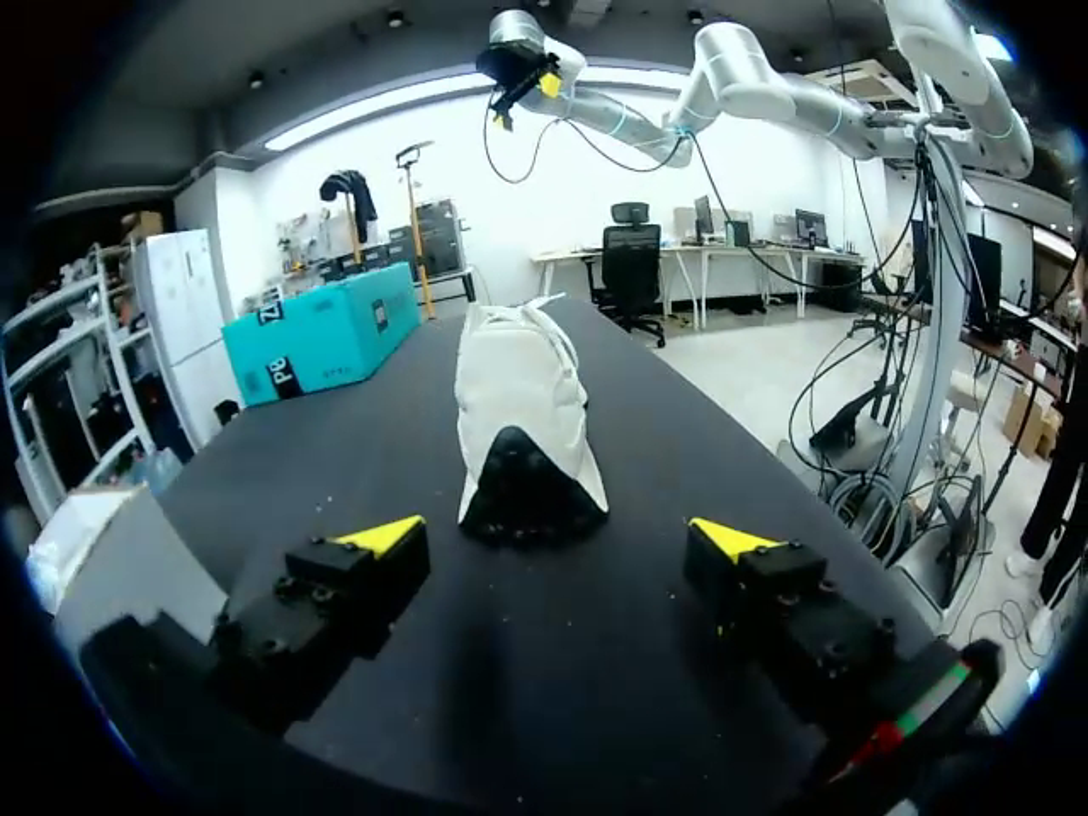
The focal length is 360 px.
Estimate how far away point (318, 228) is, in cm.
278.7
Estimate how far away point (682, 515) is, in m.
0.200
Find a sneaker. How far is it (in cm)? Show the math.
Pixel: (534, 485)
Opposite edges: (457, 423), (585, 418)
Apparent span = √((585 − 457)² + (423 − 418)²) = 128 px
Real span ≈ 6.7 cm
Depth = focal length × real span / apparent span = 360 × 6.7 / 128 = 18.8 cm
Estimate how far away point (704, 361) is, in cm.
237.5
